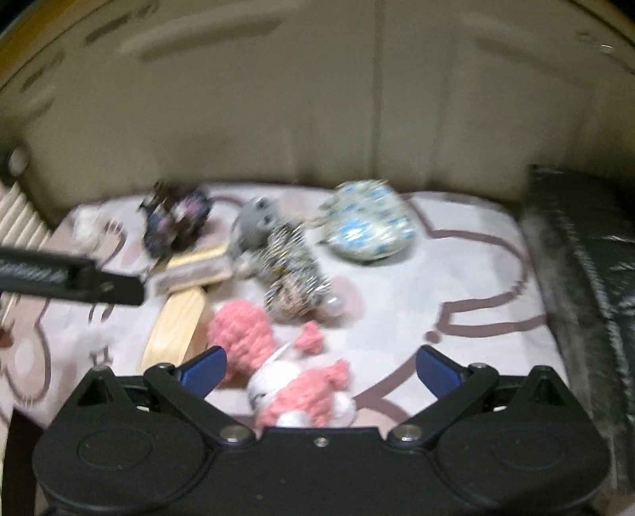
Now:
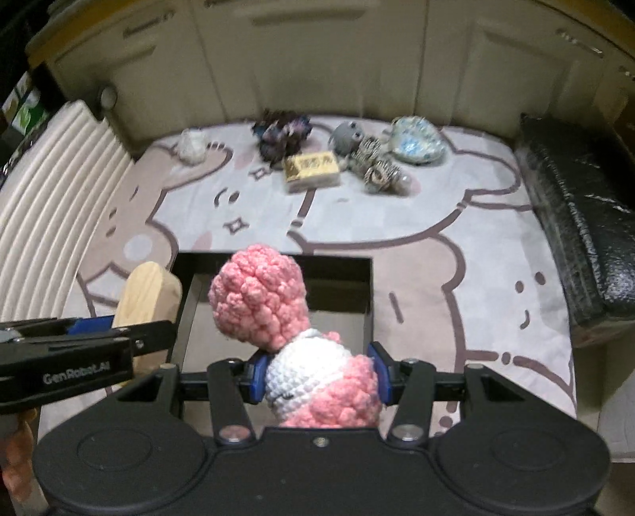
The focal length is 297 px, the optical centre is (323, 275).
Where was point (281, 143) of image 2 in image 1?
[166, 234]
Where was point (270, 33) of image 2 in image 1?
[161, 71]
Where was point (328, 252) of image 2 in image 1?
hidden
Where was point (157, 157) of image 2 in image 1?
[61, 237]
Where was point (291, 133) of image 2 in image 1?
[179, 218]
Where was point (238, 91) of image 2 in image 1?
[138, 154]
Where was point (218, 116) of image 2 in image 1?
[124, 184]
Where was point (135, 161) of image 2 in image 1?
[50, 235]
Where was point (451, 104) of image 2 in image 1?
[426, 157]
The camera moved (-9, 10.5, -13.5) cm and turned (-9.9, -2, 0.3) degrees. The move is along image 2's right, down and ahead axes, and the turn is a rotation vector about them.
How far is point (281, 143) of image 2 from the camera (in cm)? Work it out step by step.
Same point in image 1: (166, 234)
Lens distortion: too large to triangulate
Depth ≈ 40.2 cm
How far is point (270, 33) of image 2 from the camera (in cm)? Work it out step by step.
Same point in image 1: (161, 71)
Lens distortion: too large to triangulate
Depth ≈ 32.7 cm
